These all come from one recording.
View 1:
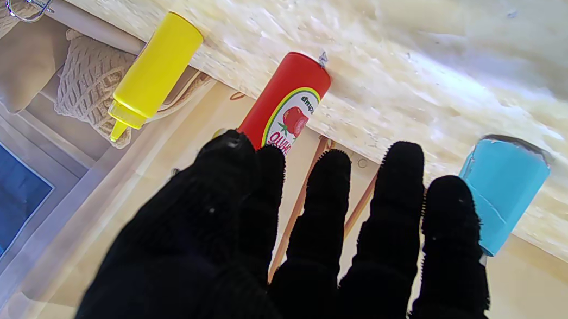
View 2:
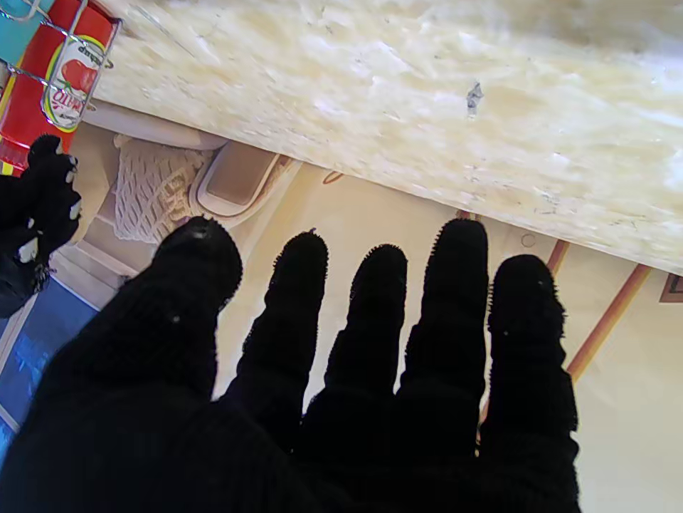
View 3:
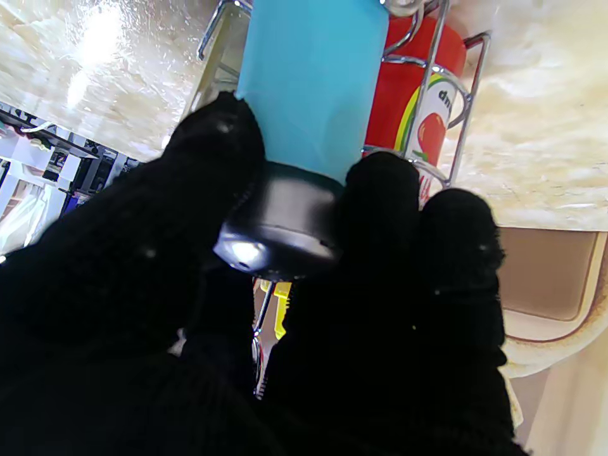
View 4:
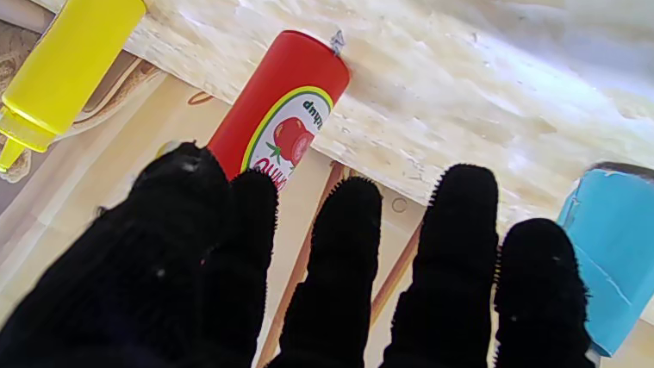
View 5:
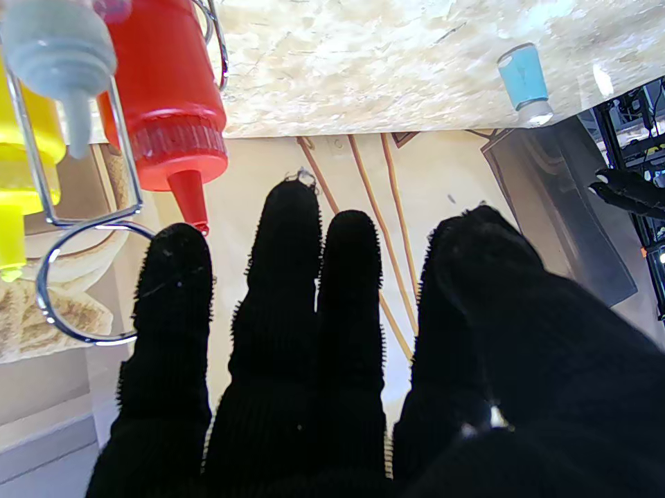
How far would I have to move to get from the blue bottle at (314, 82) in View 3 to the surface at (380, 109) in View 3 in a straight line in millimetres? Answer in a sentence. It's about 45 millimetres.
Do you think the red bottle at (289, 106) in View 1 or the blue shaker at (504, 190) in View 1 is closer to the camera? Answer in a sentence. It looks like the blue shaker is nearer.
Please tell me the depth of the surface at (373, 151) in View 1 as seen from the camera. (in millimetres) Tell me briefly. Depth: 379 millimetres.
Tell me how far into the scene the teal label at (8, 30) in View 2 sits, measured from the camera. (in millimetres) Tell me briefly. Depth: 231 millimetres.
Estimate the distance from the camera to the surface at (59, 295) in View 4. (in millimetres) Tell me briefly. Looks like 58 millimetres.
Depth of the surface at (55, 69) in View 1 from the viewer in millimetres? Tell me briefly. Approximately 597 millimetres.
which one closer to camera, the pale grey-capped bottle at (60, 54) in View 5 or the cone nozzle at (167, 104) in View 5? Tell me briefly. The pale grey-capped bottle, it seems.
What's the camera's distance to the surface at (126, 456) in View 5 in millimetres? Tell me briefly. Around 80 millimetres.
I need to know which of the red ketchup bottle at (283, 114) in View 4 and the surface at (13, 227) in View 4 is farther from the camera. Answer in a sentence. The surface at (13, 227) in View 4 is more distant.
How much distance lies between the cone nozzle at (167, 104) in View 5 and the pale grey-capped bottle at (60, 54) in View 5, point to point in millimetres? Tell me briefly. approx 59 millimetres
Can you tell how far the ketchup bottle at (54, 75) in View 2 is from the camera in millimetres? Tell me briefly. 269 millimetres.
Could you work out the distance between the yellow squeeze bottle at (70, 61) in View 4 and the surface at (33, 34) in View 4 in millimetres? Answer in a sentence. I get 331 millimetres.
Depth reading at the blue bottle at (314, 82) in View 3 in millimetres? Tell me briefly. Roughly 102 millimetres.
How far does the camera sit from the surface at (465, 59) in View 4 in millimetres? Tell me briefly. 189 millimetres from the camera.
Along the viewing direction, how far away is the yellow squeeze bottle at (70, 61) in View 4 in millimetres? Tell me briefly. Estimated at 307 millimetres.
